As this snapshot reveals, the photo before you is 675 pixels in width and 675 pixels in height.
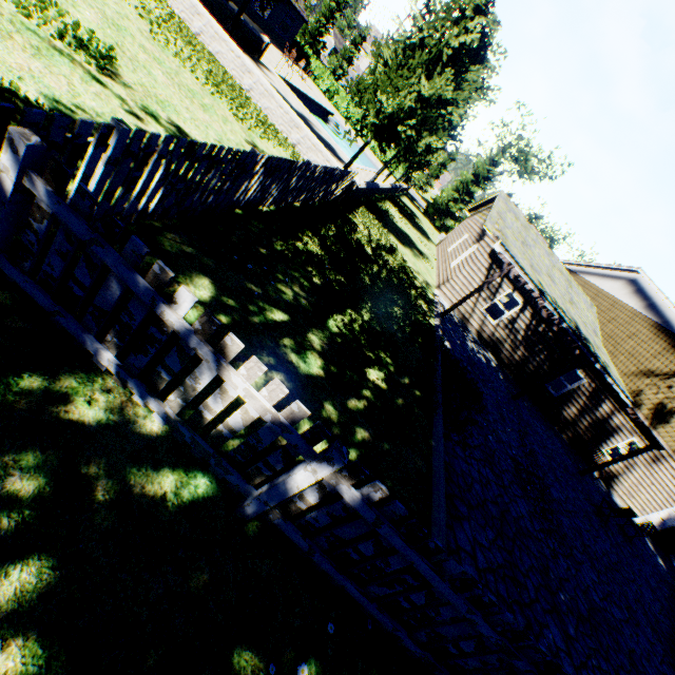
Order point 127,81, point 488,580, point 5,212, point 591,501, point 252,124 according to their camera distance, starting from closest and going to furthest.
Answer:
point 5,212 → point 488,580 → point 127,81 → point 252,124 → point 591,501

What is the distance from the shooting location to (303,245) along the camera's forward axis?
7.71 m

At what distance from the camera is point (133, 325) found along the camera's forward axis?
2.56m

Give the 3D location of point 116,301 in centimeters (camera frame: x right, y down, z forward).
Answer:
(-165, -27, 252)

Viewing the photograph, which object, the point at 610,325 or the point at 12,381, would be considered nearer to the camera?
the point at 12,381

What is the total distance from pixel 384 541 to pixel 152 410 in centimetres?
230

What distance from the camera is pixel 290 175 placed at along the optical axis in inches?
275

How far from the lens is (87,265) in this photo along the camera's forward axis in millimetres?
2449

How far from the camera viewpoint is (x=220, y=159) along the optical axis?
4543 mm

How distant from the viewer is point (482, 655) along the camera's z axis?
9.99ft

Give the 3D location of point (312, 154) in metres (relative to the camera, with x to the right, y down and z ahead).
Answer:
(-0.94, -6.91, 12.75)

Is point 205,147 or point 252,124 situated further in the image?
point 252,124

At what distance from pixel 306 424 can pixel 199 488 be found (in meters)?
1.64

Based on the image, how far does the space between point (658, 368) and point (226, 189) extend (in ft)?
68.4

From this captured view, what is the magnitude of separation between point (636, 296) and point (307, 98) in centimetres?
2781

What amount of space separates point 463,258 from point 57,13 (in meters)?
16.3

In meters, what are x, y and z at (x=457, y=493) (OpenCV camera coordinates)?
(2.16, 2.81, 6.09)

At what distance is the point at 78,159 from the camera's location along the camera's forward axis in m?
2.85

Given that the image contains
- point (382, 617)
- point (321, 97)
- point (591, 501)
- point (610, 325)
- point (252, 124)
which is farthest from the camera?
point (321, 97)

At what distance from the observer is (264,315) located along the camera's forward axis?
16.7ft

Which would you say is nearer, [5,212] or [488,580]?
[5,212]

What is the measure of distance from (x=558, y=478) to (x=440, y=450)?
849 centimetres

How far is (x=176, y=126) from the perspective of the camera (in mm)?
6785
